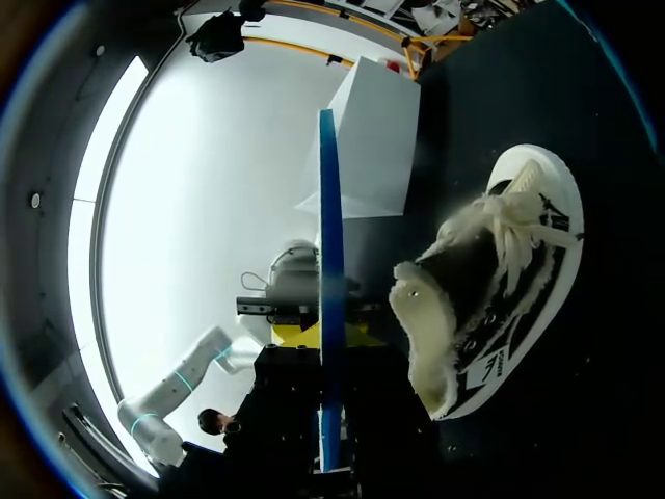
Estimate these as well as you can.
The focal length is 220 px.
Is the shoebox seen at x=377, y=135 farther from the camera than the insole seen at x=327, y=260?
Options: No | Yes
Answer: Yes
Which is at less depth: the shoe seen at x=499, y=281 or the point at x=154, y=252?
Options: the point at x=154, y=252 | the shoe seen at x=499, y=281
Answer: the shoe seen at x=499, y=281
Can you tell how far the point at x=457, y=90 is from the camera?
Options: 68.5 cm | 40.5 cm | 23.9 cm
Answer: 23.9 cm
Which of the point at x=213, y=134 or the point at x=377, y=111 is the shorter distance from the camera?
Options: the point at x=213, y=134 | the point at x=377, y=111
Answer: the point at x=377, y=111
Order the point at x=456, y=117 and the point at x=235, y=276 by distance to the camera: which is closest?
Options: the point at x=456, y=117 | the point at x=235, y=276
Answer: the point at x=456, y=117
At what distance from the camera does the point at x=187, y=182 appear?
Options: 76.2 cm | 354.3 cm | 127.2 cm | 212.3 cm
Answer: 127.2 cm
